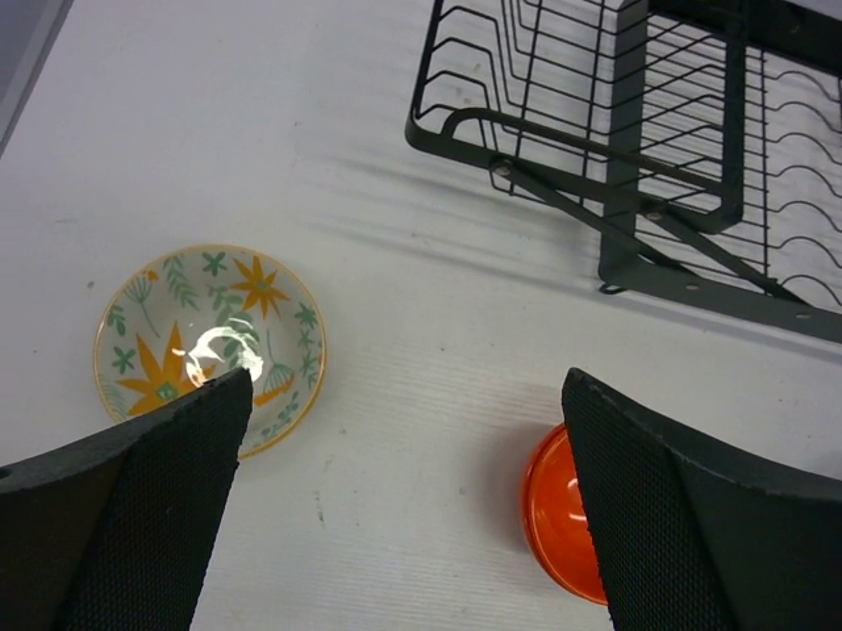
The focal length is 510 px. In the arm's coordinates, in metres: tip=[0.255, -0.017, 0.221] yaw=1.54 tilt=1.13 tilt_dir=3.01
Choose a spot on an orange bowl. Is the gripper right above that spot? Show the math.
Orange bowl: at (554, 519)
Spot straight below the gripper: (349, 440)
Gap right in the image ≈ 0.130 m
Gap up in the image ≈ -0.051 m
Image right, in the arm's axes = (cos(yaw), sin(yaw)) = (cos(1.54), sin(1.54)) = (0.031, 1.000)
Image up, in the arm's axes = (-sin(yaw), cos(yaw)) = (-1.000, 0.031)
Move = gap right · image right + gap up · image up = 0.130 · (0.031, 1.000) + (-0.051) · (-1.000, 0.031) = (0.055, 0.128) m
Target = tip + move = (0.255, -0.017) + (0.055, 0.128) = (0.310, 0.111) m
Length of the move = √(0.055² + 0.128²) = 0.139 m
Lined up (within 0.02 m)? 0.139 ≥ 0.02, so no
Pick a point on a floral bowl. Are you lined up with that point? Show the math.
Floral bowl: at (208, 309)
Spot straight below the gripper: (349, 440)
Gap right in the image ≈ -0.093 m
Gap up in the image ≈ 0.078 m
Image right, in the arm's axes = (cos(yaw), sin(yaw)) = (cos(1.54), sin(1.54)) = (0.031, 1.000)
Image up, in the arm's axes = (-sin(yaw), cos(yaw)) = (-1.000, 0.031)
Move = gap right · image right + gap up · image up = -0.093 · (0.031, 1.000) + 0.078 · (-1.000, 0.031) = (-0.081, -0.091) m
Target = tip + move = (0.255, -0.017) + (-0.081, -0.091) = (0.174, -0.108) m
Length of the move = √((-0.081)² + (-0.091)²) = 0.122 m
Lined up (within 0.02 m)? 0.122 ≥ 0.02, so no
